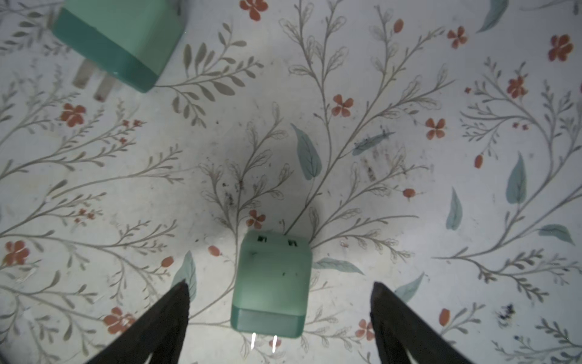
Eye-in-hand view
At what distance from the camera does point (48, 288) appear? Tell me briefly.
Measured from the camera, point (48, 288) is 5.2 in away.
how far is it the plug @ (270, 281) to point (68, 343)
Answer in a sentence.
The real-world distance between the plug @ (270, 281) and point (68, 343) is approximately 5.7 in.
What's the z-distance of the plug @ (270, 281) from the camera? Tell me briefly.
The depth at the plug @ (270, 281) is 4.3 in.
What's the camera's distance to point (348, 345)? Answer in a sentence.
The distance from the camera to point (348, 345) comes out to 5.5 in.
